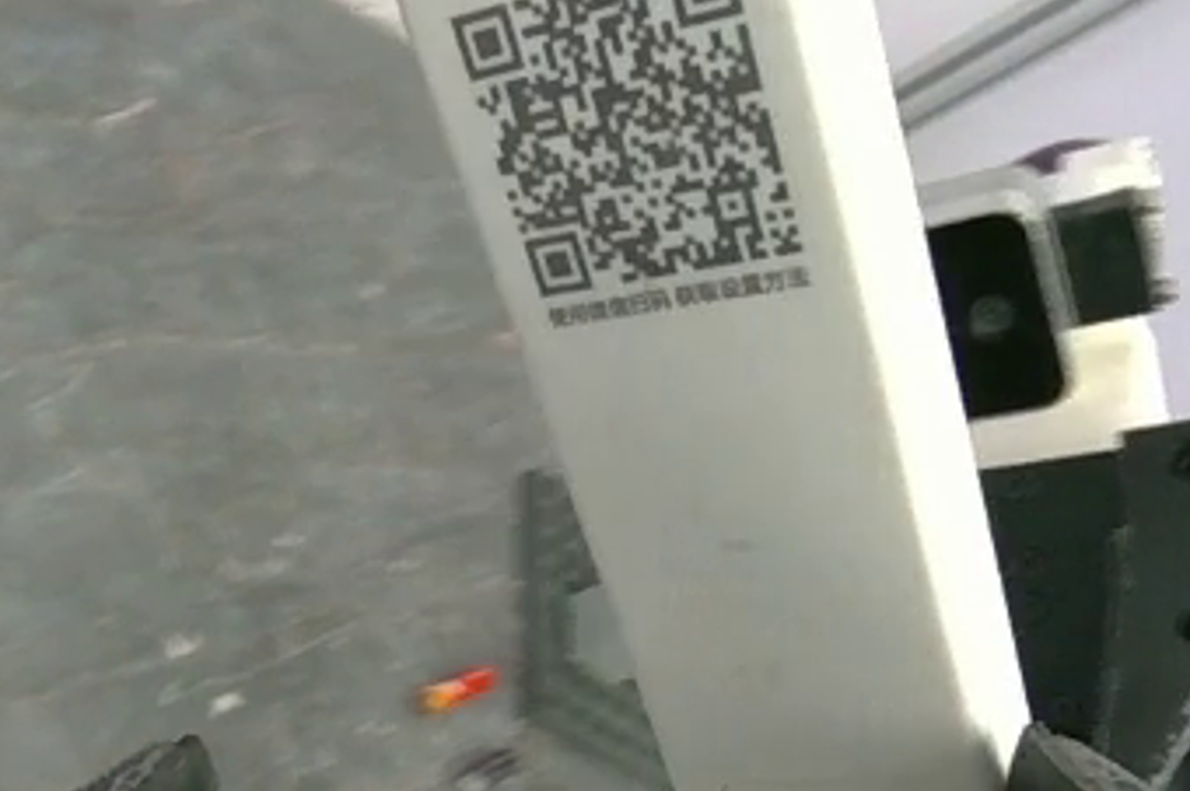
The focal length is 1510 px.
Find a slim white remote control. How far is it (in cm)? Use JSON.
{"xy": [642, 5], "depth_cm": 11.8}
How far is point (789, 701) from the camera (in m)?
0.151
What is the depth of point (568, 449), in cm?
14.2
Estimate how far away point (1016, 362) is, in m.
0.279
